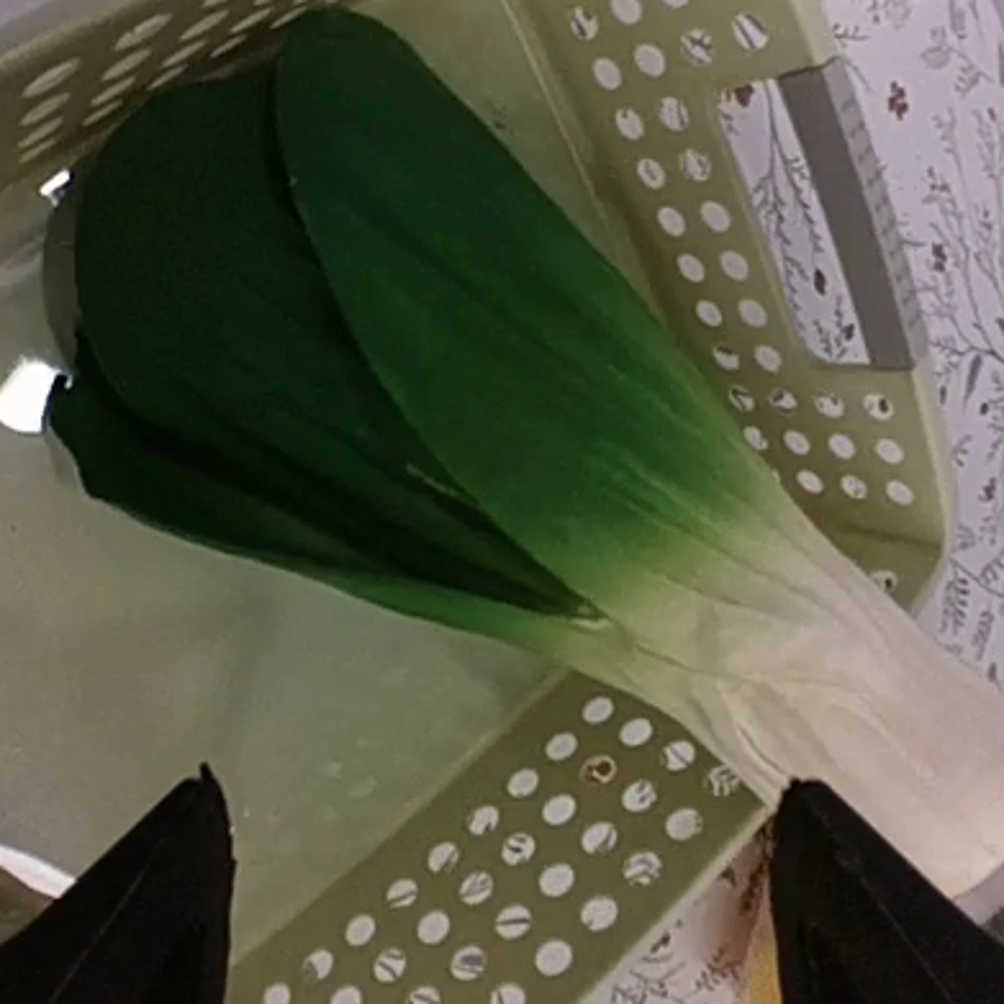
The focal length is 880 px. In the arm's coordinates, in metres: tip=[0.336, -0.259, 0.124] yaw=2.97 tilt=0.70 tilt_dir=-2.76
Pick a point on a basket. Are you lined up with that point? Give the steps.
Basket: at (468, 825)
Spot straight below the gripper: (203, 572)
Gap right in the image ≈ 0.058 m
Gap up in the image ≈ -0.077 m
Image right, in the arm's axes = (cos(yaw), sin(yaw)) = (cos(2.97), sin(2.97)) = (-0.985, 0.171)
Image up, in the arm's axes = (-sin(yaw), cos(yaw)) = (-0.171, -0.985)
Move = gap right × image right + gap up × image up = 0.058 × (-0.985, 0.171) + (-0.077) × (-0.171, -0.985) = (-0.044, 0.086) m
Target = tip + move = (0.336, -0.259) + (-0.044, 0.086) = (0.292, -0.173) m
Length of the move = √((-0.044)² + 0.086²) = 0.097 m
Lined up (within 0.02 m)? 0.097 ≥ 0.02, so no
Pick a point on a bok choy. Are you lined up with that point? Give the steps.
Bok choy: at (365, 371)
Spot straight below the gripper: (203, 572)
Gap right in the image ≈ 0.014 m
Gap up in the image ≈ 0.050 m
Image right, in the arm's axes = (cos(yaw), sin(yaw)) = (cos(2.97), sin(2.97)) = (-0.985, 0.171)
Image up, in the arm's axes = (-sin(yaw), cos(yaw)) = (-0.171, -0.985)
Move = gap right × image right + gap up × image up = 0.014 × (-0.985, 0.171) + 0.050 × (-0.171, -0.985) = (-0.022, -0.047) m
Target = tip + move = (0.336, -0.259) + (-0.022, -0.047) = (0.314, -0.306) m
Length of the move = √((-0.022)² + (-0.047)²) = 0.052 m
Lined up (within 0.02 m)? 0.052 ≥ 0.02, so no
